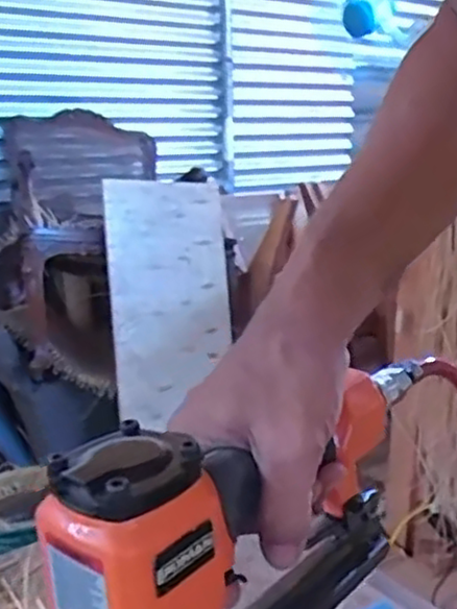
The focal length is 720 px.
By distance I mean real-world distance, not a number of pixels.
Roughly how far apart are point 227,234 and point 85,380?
2.325ft

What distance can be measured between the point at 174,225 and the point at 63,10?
1.002 m

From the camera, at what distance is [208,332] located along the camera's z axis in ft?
7.687

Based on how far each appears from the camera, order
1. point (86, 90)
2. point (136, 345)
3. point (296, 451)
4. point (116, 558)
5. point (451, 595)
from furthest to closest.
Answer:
point (86, 90)
point (136, 345)
point (451, 595)
point (296, 451)
point (116, 558)

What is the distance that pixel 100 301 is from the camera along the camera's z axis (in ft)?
7.211

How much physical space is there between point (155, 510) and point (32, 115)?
2.581 meters

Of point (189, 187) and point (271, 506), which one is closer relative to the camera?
point (271, 506)

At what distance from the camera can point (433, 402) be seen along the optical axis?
72.34 inches

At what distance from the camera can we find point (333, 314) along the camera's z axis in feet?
1.189

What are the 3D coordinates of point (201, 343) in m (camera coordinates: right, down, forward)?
(-0.081, 0.125, 2.329)

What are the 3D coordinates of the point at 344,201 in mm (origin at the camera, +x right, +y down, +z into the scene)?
(61, -53, 368)

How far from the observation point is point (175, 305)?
89.65 inches

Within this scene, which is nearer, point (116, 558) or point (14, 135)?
point (116, 558)

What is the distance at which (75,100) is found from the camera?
9.133ft

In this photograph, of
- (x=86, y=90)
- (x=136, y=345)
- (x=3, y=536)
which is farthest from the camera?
(x=86, y=90)

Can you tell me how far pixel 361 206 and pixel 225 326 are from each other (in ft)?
6.633

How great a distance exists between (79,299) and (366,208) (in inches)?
73.31

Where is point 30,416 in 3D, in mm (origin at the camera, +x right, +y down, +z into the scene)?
(-534, 305, 2032)

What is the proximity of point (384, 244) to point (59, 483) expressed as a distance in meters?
0.202

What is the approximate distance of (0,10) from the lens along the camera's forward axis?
2.509 meters

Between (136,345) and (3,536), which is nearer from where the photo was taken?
(3,536)

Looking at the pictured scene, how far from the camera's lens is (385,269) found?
1.262ft

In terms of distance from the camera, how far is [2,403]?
2.010 meters
